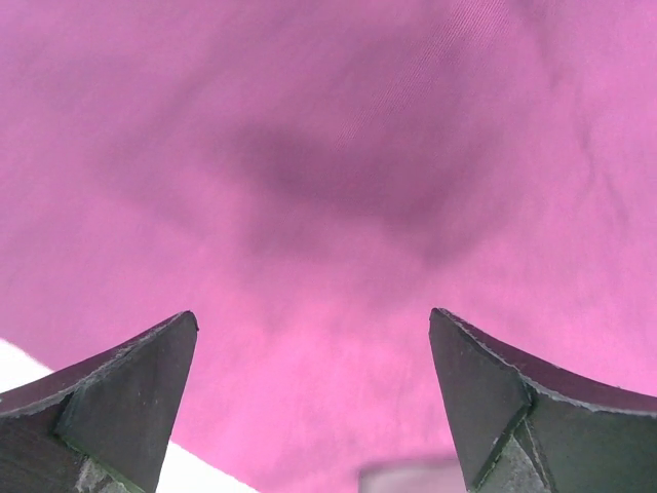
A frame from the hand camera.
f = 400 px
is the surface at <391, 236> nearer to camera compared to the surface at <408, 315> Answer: Yes
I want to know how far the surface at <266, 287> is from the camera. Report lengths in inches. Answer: 7.7
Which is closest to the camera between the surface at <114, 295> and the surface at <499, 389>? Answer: surface at <499, 389>
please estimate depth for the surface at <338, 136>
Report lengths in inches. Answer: 5.8
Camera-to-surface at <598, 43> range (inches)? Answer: 4.9
